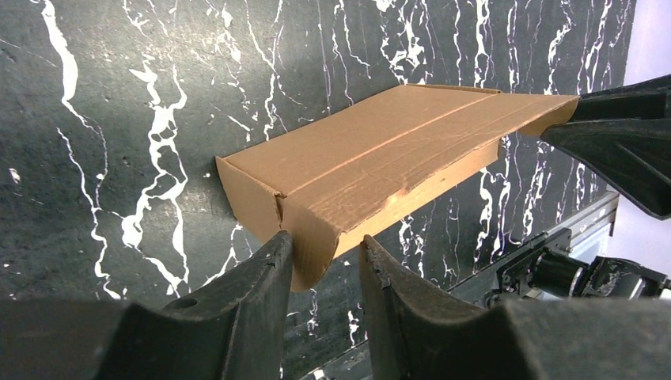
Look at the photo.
depth at the spot at pixel 209,180 (cm)	23.2
farther object (the spot at pixel 72,259 | the spot at pixel 574,254)	spot at pixel 574,254
which nearer the spot at pixel 607,237 vs the spot at pixel 500,239	spot at pixel 500,239
